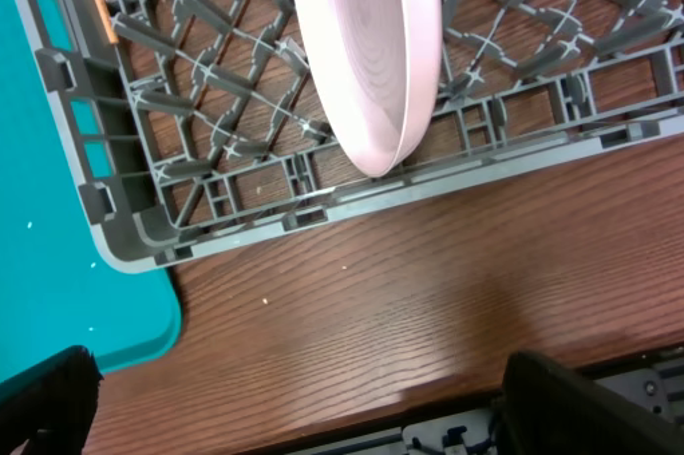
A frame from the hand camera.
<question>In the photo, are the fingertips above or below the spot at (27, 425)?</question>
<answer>The fingertips appear above the spot at (27, 425) in the photo.</answer>
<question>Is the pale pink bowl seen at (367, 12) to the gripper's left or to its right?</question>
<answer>For alignment with the pale pink bowl seen at (367, 12), the direction of travel is right.</answer>
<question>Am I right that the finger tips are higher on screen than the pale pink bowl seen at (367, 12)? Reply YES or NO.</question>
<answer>NO.</answer>
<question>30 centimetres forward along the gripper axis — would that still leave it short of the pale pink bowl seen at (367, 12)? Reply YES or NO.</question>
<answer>NO.</answer>
